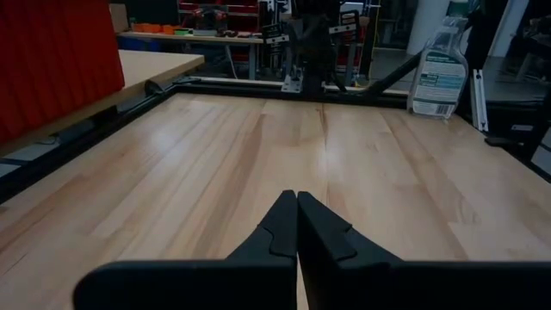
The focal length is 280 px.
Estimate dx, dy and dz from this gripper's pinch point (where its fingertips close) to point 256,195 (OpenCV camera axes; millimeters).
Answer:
(-37, 30, 254)

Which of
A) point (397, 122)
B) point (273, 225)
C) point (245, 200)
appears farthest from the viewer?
point (397, 122)

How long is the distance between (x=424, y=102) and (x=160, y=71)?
0.731 m

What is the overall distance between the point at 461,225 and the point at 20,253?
1.541 ft

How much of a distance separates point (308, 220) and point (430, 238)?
285 millimetres

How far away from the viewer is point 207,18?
3.283 metres

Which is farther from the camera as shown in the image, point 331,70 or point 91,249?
point 331,70

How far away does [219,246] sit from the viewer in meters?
0.284

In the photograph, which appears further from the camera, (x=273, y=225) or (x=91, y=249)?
(x=91, y=249)

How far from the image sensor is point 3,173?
0.382m

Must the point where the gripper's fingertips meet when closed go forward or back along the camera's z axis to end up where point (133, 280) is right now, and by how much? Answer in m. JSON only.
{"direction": "back", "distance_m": 0.075}

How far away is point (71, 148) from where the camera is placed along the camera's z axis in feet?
1.432

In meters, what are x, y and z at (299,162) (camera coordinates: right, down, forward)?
(0.034, 0.008, 0.444)

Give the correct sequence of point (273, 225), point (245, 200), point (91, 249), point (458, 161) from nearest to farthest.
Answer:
point (273, 225), point (91, 249), point (245, 200), point (458, 161)

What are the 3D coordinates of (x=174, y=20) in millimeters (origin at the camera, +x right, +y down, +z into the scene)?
(-1311, -1737, 3505)

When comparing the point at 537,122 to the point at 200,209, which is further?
the point at 537,122

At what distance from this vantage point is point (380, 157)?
1.548ft

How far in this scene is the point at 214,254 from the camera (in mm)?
275

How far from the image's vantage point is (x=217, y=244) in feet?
0.940

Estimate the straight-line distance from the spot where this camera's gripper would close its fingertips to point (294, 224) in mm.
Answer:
33

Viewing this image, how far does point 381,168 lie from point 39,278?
43.0 centimetres

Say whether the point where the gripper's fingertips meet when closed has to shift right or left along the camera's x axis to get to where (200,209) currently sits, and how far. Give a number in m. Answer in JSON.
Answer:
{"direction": "left", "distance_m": 0.103}

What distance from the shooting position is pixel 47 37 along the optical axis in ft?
1.421

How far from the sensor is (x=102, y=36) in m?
0.555

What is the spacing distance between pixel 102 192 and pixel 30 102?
8.21 inches

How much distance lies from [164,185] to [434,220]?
0.345 metres

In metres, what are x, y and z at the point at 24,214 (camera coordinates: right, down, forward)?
(-0.285, 0.065, 0.311)
